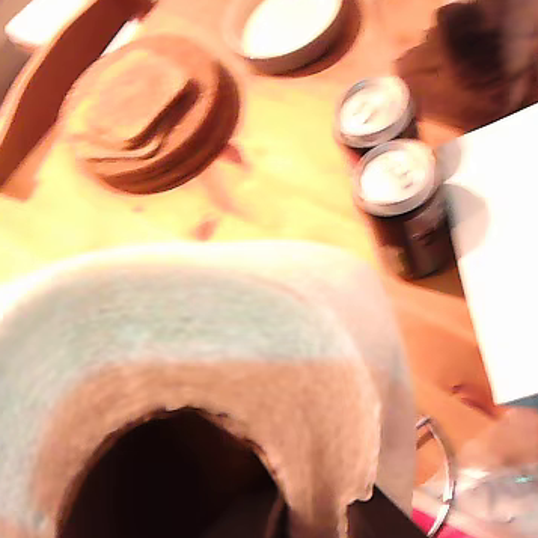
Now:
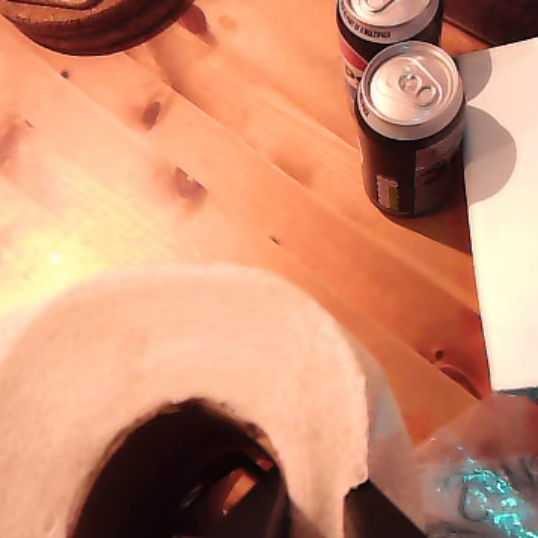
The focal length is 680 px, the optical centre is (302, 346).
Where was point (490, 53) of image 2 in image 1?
[461, 139]
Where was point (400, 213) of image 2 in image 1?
[408, 276]
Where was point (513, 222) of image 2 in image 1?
[495, 266]
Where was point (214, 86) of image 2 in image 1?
[252, 201]
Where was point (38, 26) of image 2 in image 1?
[113, 176]
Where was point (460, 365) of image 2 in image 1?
[474, 394]
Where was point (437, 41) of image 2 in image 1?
[418, 136]
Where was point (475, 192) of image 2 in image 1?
[461, 248]
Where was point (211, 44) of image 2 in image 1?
[248, 170]
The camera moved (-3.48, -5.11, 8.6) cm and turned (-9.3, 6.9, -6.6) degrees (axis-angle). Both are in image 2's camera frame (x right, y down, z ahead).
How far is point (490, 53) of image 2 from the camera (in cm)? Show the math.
In image 1: (461, 139)
Lens distortion: small
With the camera's turn undone = (461, 139) rotated by (9.3, -6.9, 6.6) degrees = (414, 34)
Disparity in x = 414 − 490 = -76 px
Pixels from centre = 414 − 302 = 112 px
Depth = (focal length × move right − pixels from centre × move ahead) ÷ disparity = (680 × (-3.48) − 112 × 8.6) ÷ (-76) = (-2366.4 − 963.2) ÷ (-76) = -3329.6 ÷ (-76) = 43.8 cm
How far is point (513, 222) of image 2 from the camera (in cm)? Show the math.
In image 1: (495, 266)
Lens distortion: small
With the camera's turn undone = (495, 266) rotated by (9.3, -6.9, 6.6) degrees = (428, 173)
Disparity in x = 428 − 513 = -85 px
Pixels from centre = 428 − 302 = 126 px
Depth = (focal length × move right − pixels from centre × move ahead) ÷ disparity = (680 × (-3.48) − 126 × 8.6) ÷ (-85) = (-2366.4 − 1083.6) ÷ (-85) = -3450 ÷ (-85) = 40.6 cm
